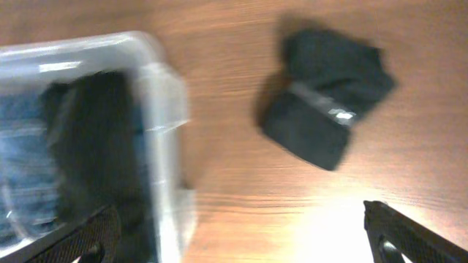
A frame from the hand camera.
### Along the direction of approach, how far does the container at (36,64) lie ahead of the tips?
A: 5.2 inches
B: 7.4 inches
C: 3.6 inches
B

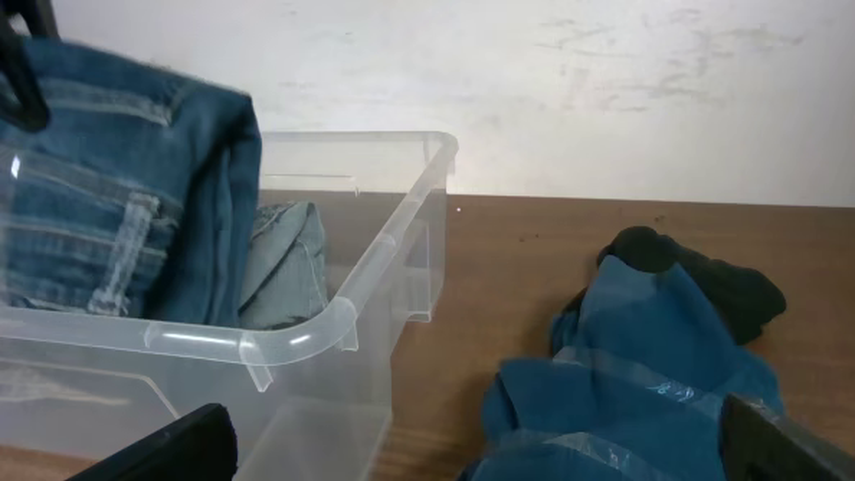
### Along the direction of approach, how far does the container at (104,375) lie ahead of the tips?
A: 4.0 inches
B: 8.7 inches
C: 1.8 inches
A

